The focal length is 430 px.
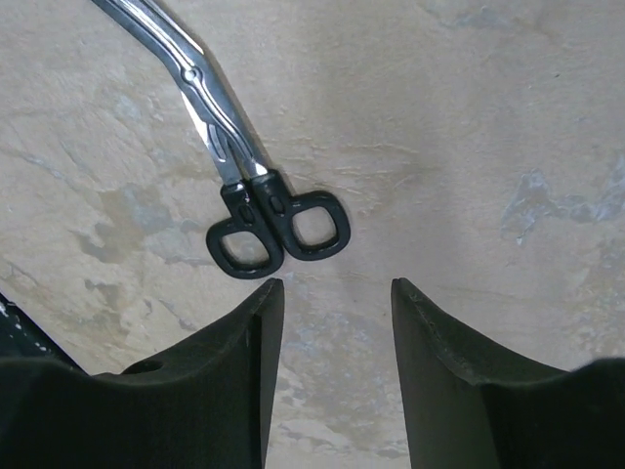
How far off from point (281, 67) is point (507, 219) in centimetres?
11.6

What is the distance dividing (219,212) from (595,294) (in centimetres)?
19.3

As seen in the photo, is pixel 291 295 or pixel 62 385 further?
pixel 291 295

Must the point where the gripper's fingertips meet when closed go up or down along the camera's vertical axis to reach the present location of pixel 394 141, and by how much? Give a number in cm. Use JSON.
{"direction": "up", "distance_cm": 5.4}

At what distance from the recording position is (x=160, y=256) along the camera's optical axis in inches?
7.78

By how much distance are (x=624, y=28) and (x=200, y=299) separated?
0.678 feet

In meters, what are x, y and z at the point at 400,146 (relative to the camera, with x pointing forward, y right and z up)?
(0.166, 0.035, 0.035)

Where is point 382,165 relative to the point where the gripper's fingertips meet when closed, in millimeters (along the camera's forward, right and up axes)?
(22, 20, 46)

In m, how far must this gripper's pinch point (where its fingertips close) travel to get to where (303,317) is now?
0.07

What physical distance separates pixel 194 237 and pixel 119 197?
3.4 cm

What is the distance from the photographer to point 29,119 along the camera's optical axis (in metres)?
0.16

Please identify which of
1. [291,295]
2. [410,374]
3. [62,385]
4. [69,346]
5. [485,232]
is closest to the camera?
[62,385]

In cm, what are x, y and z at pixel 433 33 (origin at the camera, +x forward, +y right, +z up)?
(14.3, 4.1, 6.9)

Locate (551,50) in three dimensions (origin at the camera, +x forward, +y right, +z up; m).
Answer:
(0.145, 0.085, 0.065)

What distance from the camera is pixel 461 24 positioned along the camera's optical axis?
141mm

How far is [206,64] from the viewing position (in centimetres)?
15.0

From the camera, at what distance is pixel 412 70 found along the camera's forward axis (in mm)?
150

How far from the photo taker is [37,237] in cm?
19.3

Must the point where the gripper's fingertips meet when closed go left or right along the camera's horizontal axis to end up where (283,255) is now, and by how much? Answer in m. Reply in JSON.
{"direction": "left", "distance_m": 0.022}

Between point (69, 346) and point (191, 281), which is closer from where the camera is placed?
point (191, 281)

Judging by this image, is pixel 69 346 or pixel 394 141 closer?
pixel 394 141

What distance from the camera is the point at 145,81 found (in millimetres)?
155

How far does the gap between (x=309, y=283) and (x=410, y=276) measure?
0.05 metres

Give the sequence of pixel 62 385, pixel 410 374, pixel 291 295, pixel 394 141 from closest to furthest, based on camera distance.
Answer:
pixel 62 385
pixel 410 374
pixel 394 141
pixel 291 295

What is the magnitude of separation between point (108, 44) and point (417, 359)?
141 mm

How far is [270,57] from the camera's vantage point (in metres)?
0.15

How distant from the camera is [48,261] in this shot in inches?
7.88
